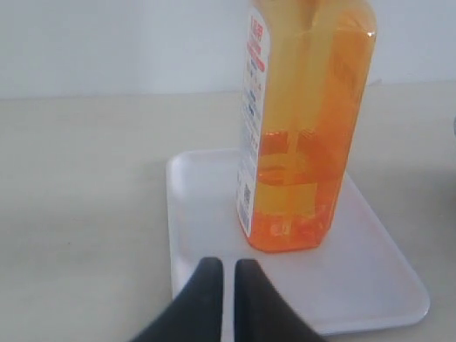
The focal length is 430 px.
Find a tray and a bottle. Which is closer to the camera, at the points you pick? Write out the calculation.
Tray: at (368, 279), depth ~ 35.7 cm
Bottle: at (302, 131), depth ~ 30.9 cm
Compare the depths: 30.9 < 35.7
Answer: bottle
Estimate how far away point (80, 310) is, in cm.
33.0
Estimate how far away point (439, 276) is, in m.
0.364
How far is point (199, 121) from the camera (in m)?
0.600
